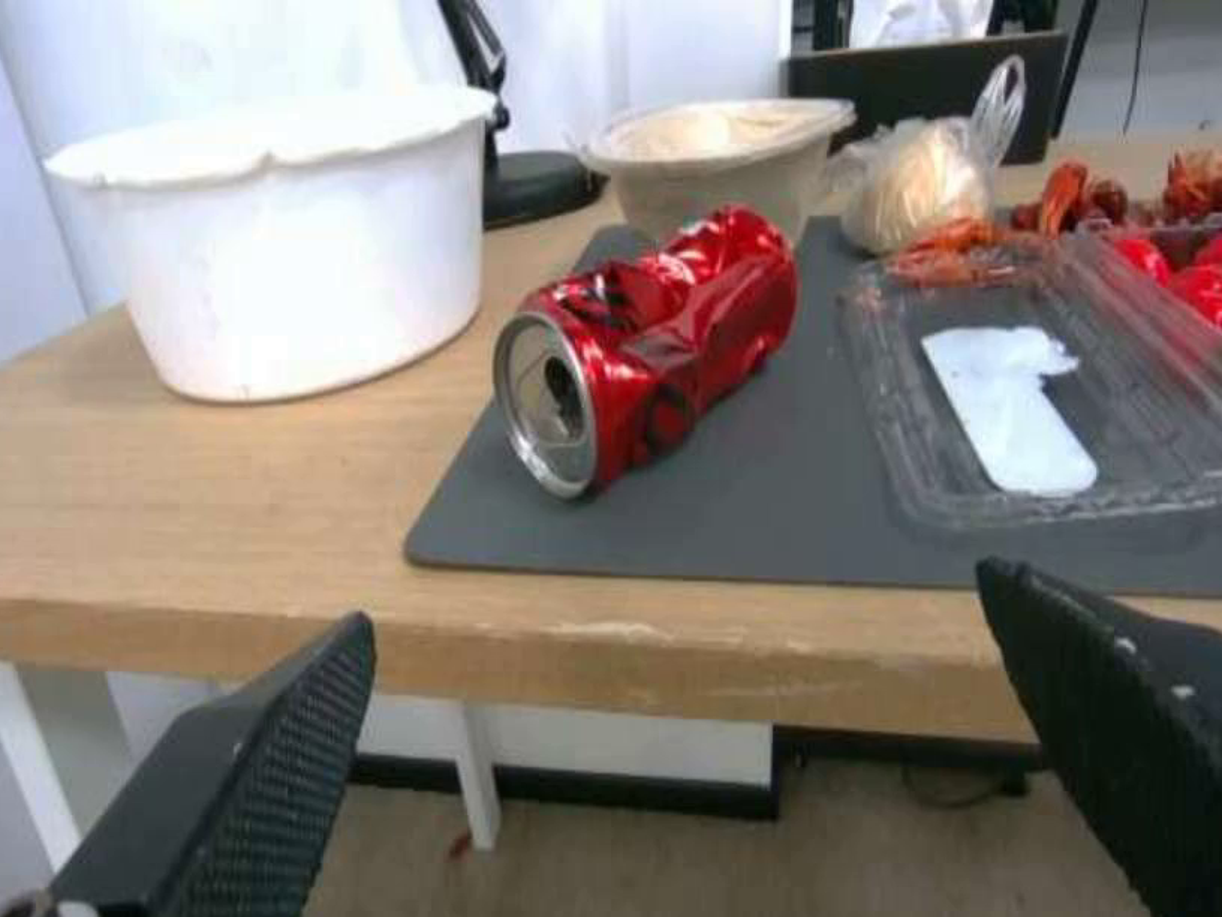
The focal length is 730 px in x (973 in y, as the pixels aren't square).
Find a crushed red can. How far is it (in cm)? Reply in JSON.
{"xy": [649, 345], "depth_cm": 27.5}
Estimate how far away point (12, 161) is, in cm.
85.1
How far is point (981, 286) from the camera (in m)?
0.38
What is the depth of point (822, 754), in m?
1.21
